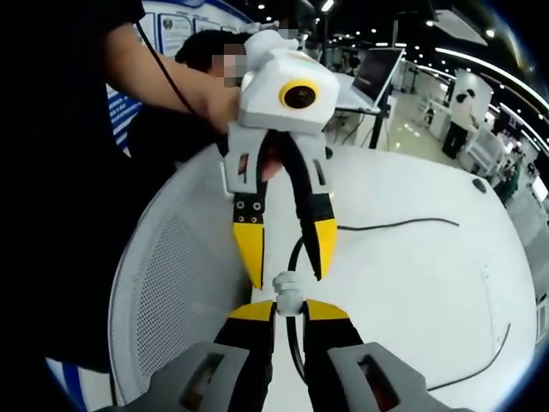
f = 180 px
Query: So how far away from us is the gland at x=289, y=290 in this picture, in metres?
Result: About 0.114 m.
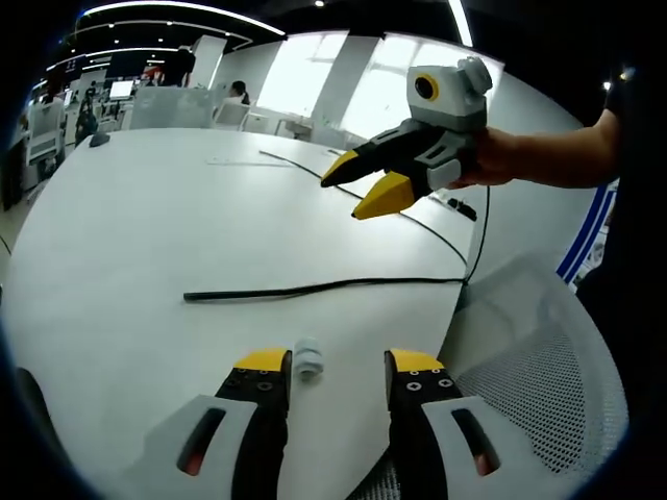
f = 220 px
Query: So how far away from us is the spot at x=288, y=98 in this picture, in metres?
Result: About 3.563 m.
